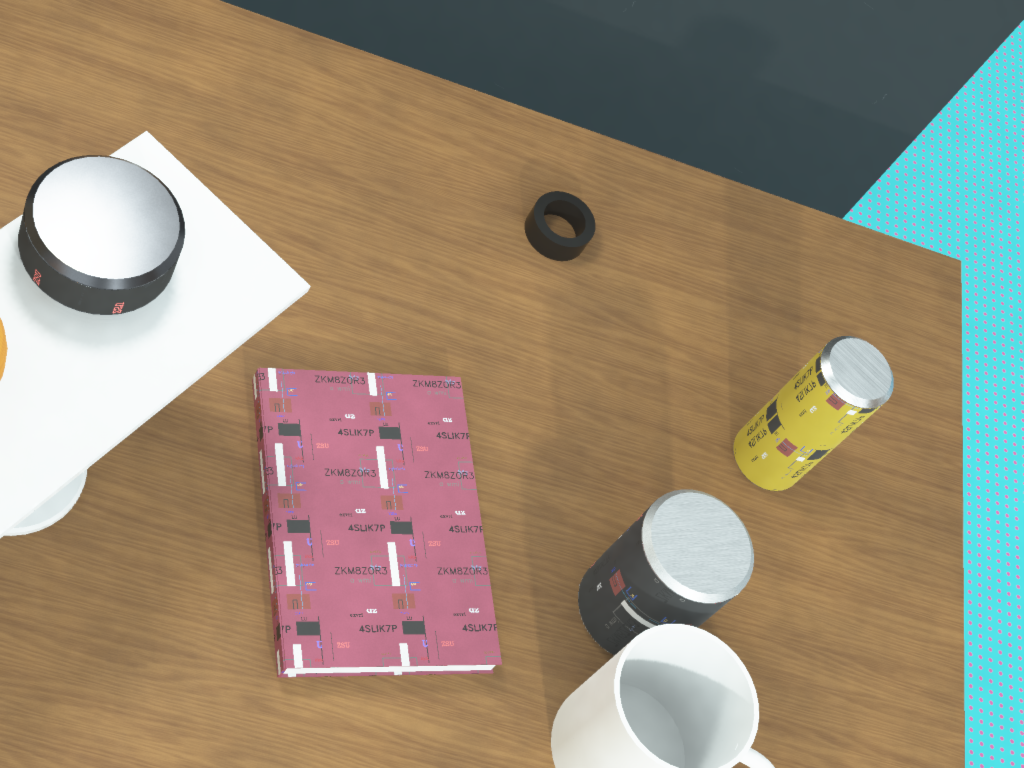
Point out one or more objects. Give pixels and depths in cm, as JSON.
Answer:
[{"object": "can", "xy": [666, 569], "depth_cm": 105.9}]

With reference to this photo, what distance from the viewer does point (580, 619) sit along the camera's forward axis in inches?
45.29

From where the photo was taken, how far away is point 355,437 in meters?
1.137

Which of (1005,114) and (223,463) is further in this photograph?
(1005,114)

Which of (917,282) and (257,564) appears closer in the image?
(257,564)

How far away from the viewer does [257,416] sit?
1.132 metres

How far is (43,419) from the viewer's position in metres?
0.926

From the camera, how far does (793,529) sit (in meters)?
1.244

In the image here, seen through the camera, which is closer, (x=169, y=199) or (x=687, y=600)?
(x=169, y=199)

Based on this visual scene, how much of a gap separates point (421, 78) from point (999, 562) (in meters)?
1.175

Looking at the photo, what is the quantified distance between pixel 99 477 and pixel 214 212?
0.182m

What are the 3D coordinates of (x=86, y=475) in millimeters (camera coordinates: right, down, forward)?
(-254, 55, 1072)

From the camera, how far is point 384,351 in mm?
1195

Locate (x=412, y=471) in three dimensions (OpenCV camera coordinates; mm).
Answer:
(-63, 55, 1139)

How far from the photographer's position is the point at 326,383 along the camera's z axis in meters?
1.148

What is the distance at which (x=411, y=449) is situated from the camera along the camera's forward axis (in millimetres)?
1147

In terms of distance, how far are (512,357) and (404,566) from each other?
19.2cm

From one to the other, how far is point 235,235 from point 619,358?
0.341 meters
